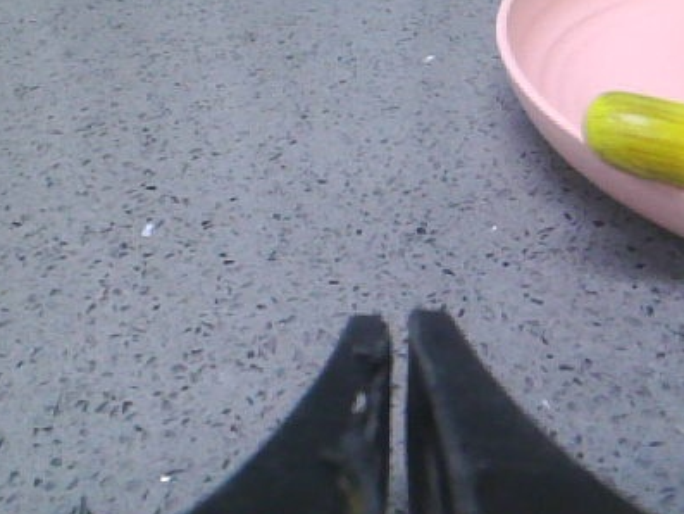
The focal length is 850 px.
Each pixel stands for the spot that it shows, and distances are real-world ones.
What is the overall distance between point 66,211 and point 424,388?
0.510 ft

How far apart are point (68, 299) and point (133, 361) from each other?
27 mm

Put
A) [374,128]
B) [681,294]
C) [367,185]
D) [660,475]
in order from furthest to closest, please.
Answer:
[374,128], [367,185], [681,294], [660,475]

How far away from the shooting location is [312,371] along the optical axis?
7.01 inches

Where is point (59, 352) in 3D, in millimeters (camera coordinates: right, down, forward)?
(-58, 19, 185)

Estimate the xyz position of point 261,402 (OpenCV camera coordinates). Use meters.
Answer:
(-0.016, 0.028, 0.172)

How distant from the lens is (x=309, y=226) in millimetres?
215

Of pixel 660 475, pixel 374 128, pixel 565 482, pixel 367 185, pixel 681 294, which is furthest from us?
pixel 374 128

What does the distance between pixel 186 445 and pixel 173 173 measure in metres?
0.092

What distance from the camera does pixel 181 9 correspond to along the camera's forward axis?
1.055 ft

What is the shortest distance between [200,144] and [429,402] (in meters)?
0.172

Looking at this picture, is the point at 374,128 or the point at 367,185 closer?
the point at 367,185

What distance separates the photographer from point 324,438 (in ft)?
0.265

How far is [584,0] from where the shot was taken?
283 mm

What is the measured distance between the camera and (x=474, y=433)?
8.1 centimetres

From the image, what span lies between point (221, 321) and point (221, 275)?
0.016 m

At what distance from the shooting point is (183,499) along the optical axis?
15.6 cm

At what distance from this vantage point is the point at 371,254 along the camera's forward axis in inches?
8.11

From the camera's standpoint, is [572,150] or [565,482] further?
[572,150]

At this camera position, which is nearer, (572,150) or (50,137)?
(572,150)

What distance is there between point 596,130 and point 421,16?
158 millimetres

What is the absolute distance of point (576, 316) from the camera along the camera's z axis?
0.187m

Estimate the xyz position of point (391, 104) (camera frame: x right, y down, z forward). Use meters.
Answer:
(0.015, -0.047, 0.261)
